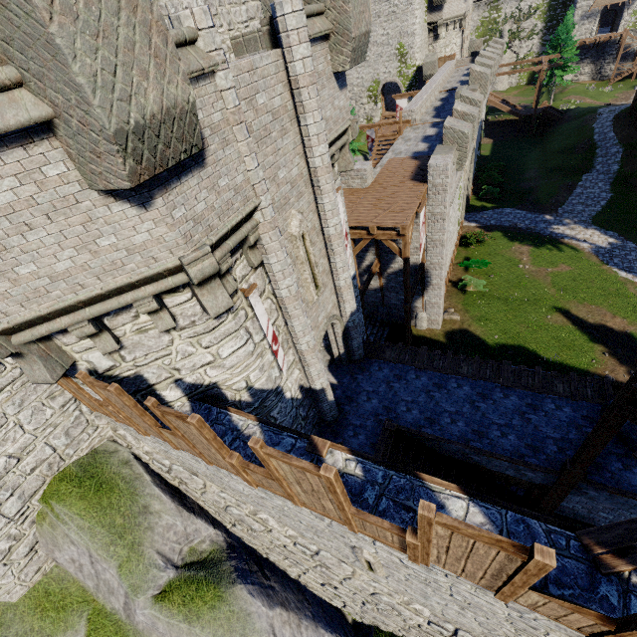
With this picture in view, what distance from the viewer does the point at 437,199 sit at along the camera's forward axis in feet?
51.8

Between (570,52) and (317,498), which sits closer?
(317,498)

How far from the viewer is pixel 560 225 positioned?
27.4 meters

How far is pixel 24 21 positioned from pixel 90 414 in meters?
8.26

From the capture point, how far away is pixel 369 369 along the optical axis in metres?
13.2

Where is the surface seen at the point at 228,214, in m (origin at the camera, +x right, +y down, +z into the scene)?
(-1.57, -1.82, 5.56)

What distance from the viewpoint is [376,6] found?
35125 millimetres

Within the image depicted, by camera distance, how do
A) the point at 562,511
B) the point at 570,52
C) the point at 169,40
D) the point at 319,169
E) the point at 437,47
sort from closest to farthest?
1. the point at 169,40
2. the point at 319,169
3. the point at 562,511
4. the point at 437,47
5. the point at 570,52

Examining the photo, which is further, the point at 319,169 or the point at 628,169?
the point at 628,169

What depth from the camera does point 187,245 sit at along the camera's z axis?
16.1 ft

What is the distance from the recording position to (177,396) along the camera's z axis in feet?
23.7

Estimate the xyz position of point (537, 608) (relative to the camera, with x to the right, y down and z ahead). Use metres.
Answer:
(2.63, 3.48, 3.82)

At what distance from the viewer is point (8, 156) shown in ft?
11.9

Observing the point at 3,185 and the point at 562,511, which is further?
the point at 562,511

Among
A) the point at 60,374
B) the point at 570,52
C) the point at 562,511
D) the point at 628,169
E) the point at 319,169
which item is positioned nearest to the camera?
the point at 60,374

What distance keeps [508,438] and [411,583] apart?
5.79 m

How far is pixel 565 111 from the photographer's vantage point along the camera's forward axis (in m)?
43.2

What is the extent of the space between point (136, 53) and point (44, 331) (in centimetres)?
417

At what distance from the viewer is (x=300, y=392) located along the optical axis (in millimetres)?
10039

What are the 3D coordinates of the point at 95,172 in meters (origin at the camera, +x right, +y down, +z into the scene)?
(-2.66, -1.73, 3.79)

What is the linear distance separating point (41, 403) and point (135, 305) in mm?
4526

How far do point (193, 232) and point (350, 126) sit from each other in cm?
677

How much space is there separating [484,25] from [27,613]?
8565 centimetres
